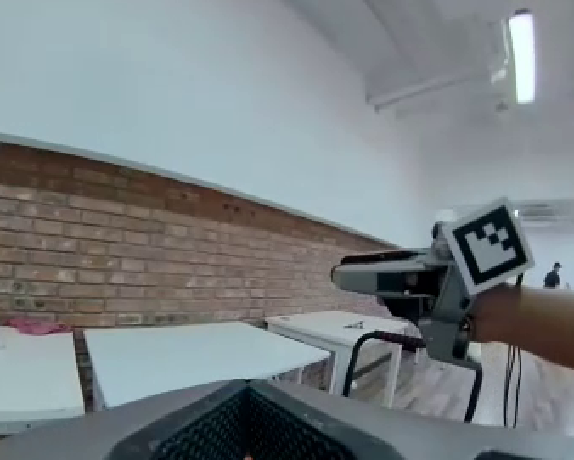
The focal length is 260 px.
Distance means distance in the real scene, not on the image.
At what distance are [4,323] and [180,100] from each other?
113.8cm

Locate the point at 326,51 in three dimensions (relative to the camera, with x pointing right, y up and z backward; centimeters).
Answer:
(38.0, 151.8, -202.3)

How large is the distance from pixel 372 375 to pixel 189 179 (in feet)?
8.638

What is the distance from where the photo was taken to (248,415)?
0.293ft

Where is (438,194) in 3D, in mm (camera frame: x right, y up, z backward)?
(2257, 553, -3678)

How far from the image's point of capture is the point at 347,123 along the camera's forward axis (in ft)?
6.936

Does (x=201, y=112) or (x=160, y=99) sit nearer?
(x=160, y=99)

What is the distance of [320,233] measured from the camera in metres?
1.926

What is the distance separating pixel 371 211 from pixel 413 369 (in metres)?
1.923

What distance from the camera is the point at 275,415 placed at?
81 millimetres

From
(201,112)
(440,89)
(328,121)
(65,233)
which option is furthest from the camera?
(440,89)

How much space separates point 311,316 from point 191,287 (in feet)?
2.813

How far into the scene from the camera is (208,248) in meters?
1.214

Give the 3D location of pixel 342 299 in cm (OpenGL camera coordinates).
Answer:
(47.5, -57.8, -213.2)

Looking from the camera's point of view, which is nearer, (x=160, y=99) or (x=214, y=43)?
(x=160, y=99)

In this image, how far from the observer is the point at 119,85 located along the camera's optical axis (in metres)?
0.811

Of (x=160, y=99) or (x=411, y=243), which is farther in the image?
(x=411, y=243)

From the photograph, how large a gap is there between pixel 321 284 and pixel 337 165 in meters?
0.890

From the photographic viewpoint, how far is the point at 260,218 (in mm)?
1493

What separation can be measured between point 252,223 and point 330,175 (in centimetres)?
73.4

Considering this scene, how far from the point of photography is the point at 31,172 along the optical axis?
65.9cm

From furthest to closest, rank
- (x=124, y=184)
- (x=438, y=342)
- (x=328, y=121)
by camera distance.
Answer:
(x=328, y=121) → (x=124, y=184) → (x=438, y=342)

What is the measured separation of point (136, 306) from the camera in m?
0.925
